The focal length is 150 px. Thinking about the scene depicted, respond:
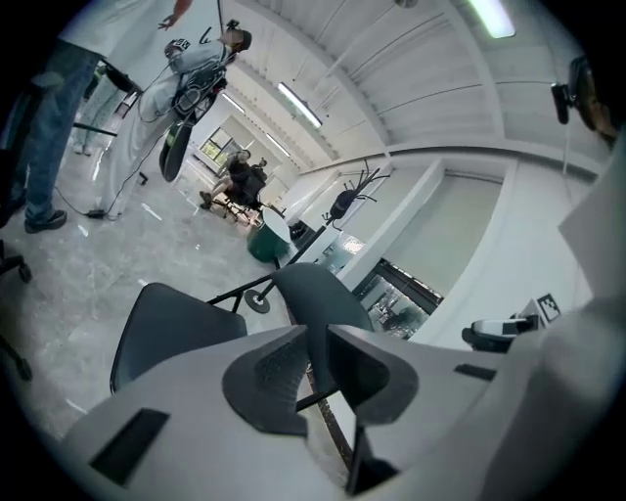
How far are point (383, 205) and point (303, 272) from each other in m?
1.704

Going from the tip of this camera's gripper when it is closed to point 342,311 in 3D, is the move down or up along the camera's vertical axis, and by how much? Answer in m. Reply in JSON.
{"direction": "down", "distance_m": 0.112}

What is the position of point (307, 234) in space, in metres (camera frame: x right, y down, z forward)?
(-0.174, -0.347, 2.984)

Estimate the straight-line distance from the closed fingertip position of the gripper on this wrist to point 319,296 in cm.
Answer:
33.5

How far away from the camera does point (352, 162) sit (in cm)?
301.0

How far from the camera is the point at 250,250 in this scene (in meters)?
2.215

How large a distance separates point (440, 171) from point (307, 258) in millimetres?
2119

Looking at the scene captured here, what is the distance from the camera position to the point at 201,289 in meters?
0.925

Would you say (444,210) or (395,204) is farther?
(395,204)

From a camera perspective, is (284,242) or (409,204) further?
(284,242)

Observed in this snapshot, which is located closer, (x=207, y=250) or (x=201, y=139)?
(x=207, y=250)

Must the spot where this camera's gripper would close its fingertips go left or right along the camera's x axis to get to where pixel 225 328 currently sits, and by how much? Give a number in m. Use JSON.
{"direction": "left", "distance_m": 0.326}

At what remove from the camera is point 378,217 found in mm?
1735

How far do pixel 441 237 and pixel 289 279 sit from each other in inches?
53.74

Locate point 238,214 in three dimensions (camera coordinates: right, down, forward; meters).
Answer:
(-1.822, -0.856, 3.159)

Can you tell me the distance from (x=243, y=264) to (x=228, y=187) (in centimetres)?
146.8

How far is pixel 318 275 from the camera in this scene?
497 mm

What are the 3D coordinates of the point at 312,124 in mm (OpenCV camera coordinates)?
(-92, -3162, 3011)

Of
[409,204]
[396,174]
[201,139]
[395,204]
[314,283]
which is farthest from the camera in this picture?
[201,139]

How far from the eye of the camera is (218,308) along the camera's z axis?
1.568 feet

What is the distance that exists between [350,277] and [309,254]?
90.8 centimetres

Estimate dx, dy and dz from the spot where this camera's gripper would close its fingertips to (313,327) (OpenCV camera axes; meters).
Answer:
(-0.015, 0.155, 0.267)

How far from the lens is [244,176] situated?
2.377m

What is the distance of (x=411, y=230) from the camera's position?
136.1 centimetres

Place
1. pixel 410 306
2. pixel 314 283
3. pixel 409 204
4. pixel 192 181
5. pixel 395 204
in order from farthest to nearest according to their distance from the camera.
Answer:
1. pixel 192 181
2. pixel 395 204
3. pixel 409 204
4. pixel 410 306
5. pixel 314 283

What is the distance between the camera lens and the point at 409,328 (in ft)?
3.432

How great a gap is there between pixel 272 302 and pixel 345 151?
3.579m
